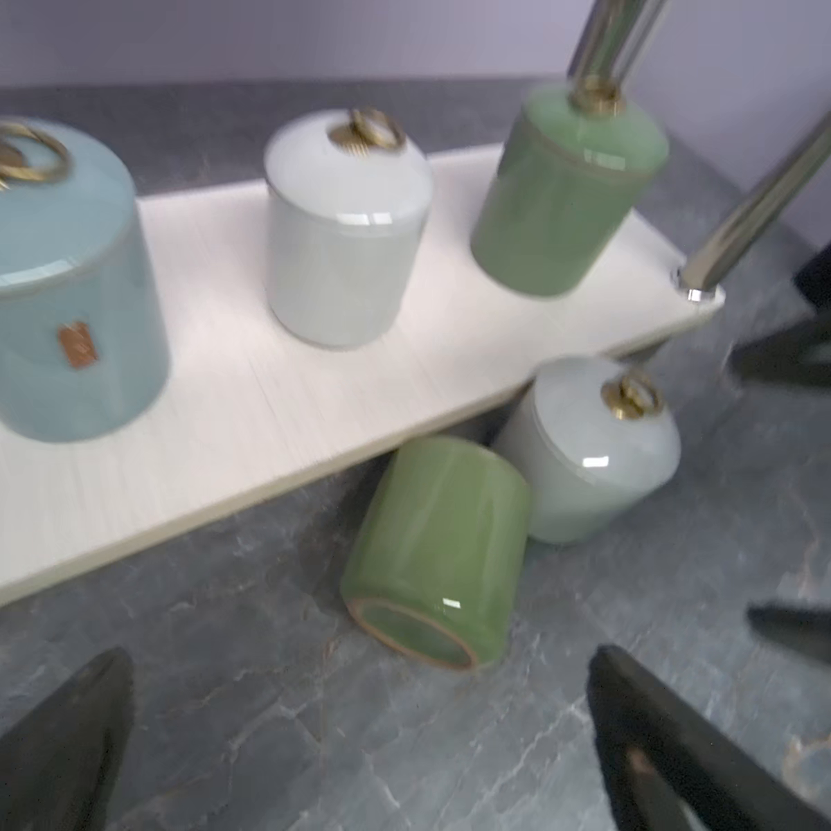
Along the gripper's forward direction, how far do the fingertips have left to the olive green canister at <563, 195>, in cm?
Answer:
20.1
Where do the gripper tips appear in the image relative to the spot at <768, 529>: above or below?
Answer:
below
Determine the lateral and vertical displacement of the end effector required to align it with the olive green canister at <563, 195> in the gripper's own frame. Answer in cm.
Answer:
right: 11.1, up: 7.2
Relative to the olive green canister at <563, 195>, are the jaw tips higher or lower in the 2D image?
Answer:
lower
